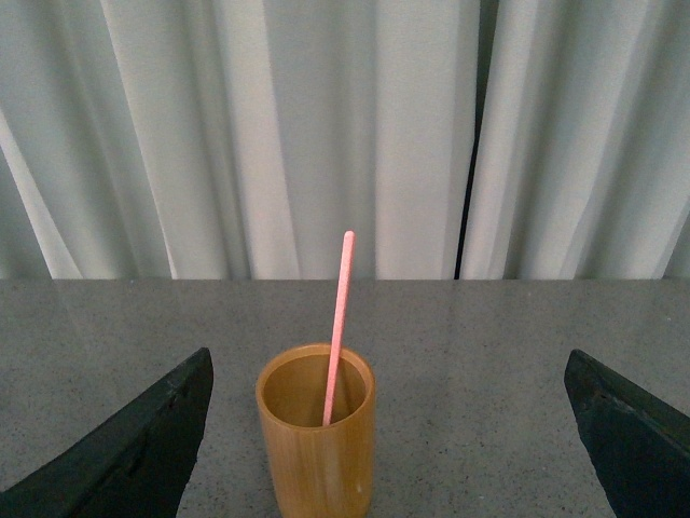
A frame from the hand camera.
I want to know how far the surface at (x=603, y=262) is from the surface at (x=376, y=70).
48.5 centimeters.
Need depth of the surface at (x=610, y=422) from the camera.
8.4 centimeters.
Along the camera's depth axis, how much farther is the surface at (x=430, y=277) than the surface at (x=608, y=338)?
13.2 centimeters.
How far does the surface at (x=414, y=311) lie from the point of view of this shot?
59.9 centimeters.
